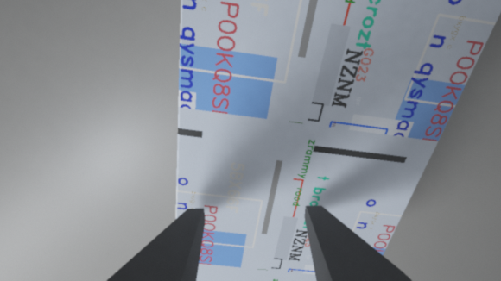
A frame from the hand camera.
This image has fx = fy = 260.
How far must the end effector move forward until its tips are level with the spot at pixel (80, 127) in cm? 7.6 centimetres
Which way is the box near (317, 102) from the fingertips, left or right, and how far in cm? 2.3 centimetres right
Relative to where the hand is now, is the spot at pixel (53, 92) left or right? Left
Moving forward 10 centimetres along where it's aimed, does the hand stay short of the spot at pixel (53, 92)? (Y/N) N
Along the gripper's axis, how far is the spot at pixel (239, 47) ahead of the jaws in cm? 0.6 centimetres
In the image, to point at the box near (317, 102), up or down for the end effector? Up
